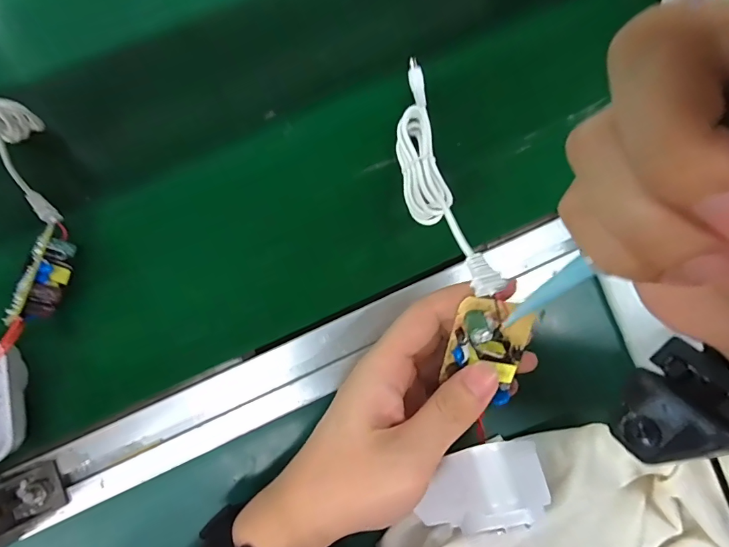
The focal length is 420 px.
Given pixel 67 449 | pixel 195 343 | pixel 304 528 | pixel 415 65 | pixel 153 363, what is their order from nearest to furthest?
1. pixel 304 528
2. pixel 67 449
3. pixel 415 65
4. pixel 153 363
5. pixel 195 343

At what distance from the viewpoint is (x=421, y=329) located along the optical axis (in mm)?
214

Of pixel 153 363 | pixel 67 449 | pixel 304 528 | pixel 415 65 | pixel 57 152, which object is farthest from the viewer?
pixel 57 152

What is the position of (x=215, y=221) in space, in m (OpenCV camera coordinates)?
(-0.168, -0.057, 0.457)

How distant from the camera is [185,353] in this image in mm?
387

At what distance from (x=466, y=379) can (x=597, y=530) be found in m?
0.118

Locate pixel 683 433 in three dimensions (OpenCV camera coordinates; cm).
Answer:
(10.9, 5.5, 15.6)

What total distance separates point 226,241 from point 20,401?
256mm

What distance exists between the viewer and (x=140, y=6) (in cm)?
57.0

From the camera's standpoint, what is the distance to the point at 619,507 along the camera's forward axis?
24.5cm

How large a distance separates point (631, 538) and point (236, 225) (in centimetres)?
42.2

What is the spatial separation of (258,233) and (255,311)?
0.095 meters

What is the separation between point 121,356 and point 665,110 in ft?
1.184

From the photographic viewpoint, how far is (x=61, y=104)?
1.594ft

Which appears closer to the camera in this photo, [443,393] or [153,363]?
[443,393]

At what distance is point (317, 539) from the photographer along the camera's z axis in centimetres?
19.3

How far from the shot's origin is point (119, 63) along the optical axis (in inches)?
21.64

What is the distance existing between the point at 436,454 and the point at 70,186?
50.6cm

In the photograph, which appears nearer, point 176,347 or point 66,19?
point 176,347

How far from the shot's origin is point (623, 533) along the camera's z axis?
0.238 meters

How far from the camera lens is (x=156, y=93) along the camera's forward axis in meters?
0.587

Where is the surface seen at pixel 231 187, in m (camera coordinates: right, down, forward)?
(-0.156, -0.099, 0.479)

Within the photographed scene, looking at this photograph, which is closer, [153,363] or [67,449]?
[67,449]
